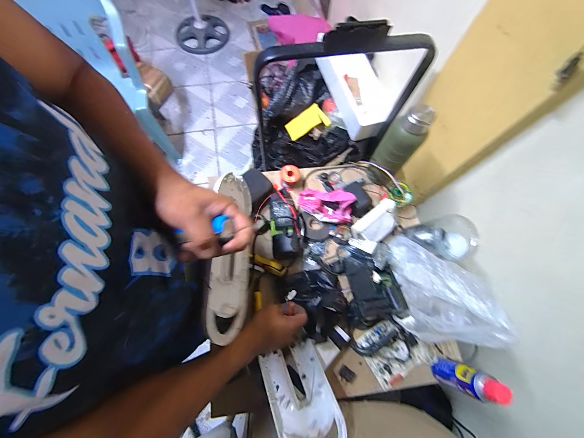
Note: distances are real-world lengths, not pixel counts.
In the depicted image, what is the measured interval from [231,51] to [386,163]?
1.875m

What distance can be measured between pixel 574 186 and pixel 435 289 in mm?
326

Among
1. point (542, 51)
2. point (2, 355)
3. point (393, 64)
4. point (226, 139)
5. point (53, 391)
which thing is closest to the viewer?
point (2, 355)

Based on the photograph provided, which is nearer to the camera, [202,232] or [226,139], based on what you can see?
[202,232]

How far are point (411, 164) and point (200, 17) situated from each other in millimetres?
2072

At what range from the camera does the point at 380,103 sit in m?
1.033

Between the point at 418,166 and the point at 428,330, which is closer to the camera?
the point at 428,330

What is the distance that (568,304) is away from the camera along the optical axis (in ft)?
1.683

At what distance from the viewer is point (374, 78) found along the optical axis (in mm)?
1035

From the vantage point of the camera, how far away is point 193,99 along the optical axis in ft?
5.749

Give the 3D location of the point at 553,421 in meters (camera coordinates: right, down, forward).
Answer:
(0.639, 0.493, 0.599)

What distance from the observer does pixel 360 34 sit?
553 millimetres

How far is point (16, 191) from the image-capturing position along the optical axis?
0.174 metres

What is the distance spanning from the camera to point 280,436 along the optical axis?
41.4cm

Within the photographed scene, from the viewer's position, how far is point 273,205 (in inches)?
23.77

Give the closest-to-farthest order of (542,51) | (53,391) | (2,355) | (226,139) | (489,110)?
(2,355), (53,391), (542,51), (489,110), (226,139)

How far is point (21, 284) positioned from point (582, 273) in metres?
0.832

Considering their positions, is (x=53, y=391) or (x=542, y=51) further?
(x=542, y=51)

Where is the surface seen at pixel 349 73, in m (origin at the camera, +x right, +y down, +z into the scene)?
(0.254, -0.645, 1.089)

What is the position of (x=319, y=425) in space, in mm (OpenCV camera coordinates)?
(50, 368, 438)

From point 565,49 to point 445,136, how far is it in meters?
0.282

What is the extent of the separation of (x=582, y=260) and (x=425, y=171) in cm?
41.6

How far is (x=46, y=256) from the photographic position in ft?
0.602
